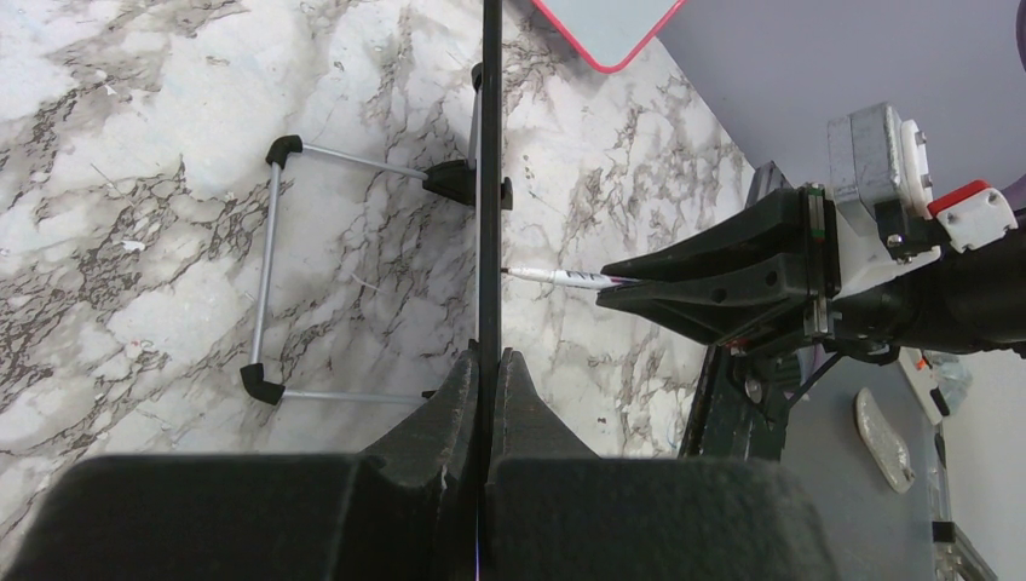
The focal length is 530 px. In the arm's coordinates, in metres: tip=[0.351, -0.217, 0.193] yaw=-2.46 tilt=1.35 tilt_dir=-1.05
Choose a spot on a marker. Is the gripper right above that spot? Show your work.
Marker: pixel (575, 279)
Where the gripper would land: (309, 443)
Offset right in the image ~ 0.124 m
Offset up in the image ~ 0.102 m
Image right, in the arm's axes = (cos(yaw), sin(yaw)) = (cos(-2.46), sin(-2.46)) = (-0.777, -0.630)
Image up, in the arm's axes = (-sin(yaw), cos(yaw)) = (0.630, -0.777)
Move = offset right * image right + offset up * image up = 0.124 * (-0.777, -0.630) + 0.102 * (0.630, -0.777) = (-0.032, -0.157) m
Goal = tip + move = (0.351, -0.217) + (-0.032, -0.157) = (0.319, -0.374) m
Distance to move = sqrt((-0.032)**2 + (-0.157)**2) = 0.160 m
Lined up (within 0.02 m)? 0.160 >= 0.02, so no
